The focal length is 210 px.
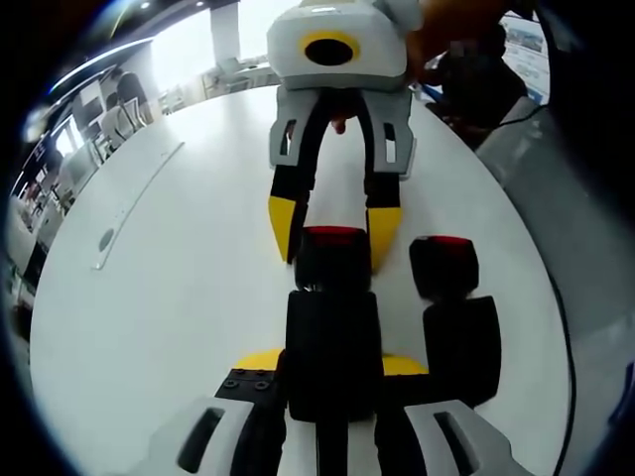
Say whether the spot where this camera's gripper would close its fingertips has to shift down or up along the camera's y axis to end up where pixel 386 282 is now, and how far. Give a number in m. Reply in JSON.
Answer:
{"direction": "up", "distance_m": 0.037}

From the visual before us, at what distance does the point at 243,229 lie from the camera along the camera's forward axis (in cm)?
18.2

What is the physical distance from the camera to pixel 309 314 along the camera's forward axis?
109mm

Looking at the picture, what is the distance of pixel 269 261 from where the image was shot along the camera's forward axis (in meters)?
0.16

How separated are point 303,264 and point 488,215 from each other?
0.753ft

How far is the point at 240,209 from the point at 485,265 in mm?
250

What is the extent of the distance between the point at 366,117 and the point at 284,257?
0.389ft

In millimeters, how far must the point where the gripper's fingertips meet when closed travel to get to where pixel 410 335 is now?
57

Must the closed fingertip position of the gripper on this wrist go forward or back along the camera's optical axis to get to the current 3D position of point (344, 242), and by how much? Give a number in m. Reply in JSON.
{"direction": "forward", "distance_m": 0.021}

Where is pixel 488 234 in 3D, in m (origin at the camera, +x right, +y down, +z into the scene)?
(0.179, -0.022, 0.184)

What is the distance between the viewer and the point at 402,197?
20.6 cm

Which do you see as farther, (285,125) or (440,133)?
(440,133)

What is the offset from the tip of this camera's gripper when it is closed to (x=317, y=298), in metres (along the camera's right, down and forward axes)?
(-0.009, -0.034, 0.001)

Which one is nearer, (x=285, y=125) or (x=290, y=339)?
(x=290, y=339)

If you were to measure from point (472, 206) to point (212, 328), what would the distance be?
0.29 m

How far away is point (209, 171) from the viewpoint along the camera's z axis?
23.9cm

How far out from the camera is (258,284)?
0.15m

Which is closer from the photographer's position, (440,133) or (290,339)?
(290,339)

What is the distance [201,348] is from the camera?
123 mm

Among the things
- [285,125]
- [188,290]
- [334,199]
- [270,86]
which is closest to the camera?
[285,125]

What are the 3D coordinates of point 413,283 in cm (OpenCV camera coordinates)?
(6.7, 2.2, 15.4)

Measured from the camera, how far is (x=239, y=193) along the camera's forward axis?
20.9 cm

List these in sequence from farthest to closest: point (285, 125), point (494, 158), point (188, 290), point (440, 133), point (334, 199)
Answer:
1. point (440, 133)
2. point (494, 158)
3. point (334, 199)
4. point (188, 290)
5. point (285, 125)

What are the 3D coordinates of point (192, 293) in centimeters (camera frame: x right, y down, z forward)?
(-11.2, 3.2, 14.7)

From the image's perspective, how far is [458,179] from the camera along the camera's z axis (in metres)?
0.23

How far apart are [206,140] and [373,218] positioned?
14.10 inches

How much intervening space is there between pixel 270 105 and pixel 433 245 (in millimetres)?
471
